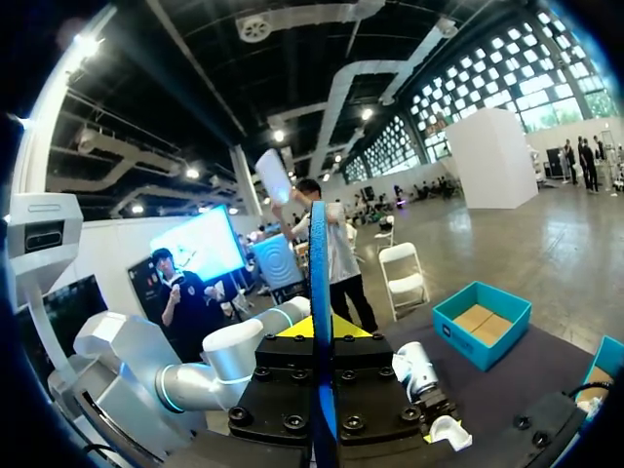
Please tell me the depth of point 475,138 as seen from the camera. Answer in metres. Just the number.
4.03
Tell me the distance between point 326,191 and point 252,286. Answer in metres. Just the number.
4.25
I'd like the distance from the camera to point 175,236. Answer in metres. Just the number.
1.74
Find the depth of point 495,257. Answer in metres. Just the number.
2.37
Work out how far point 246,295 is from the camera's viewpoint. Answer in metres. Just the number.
4.99
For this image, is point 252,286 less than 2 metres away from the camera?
No
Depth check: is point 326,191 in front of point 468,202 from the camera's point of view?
No
